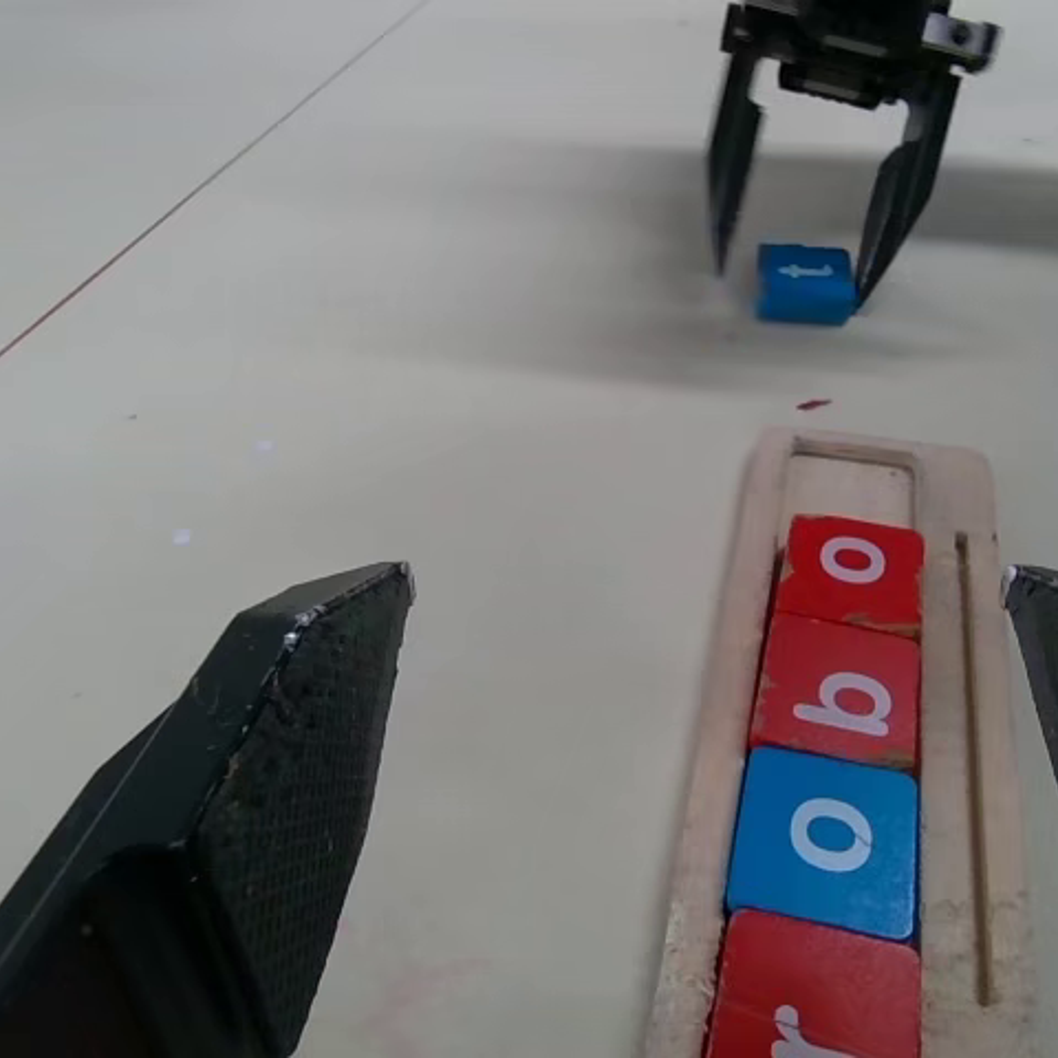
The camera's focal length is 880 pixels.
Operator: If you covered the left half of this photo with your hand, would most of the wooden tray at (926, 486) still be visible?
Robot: yes
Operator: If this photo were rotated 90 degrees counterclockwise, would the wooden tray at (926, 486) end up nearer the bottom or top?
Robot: top
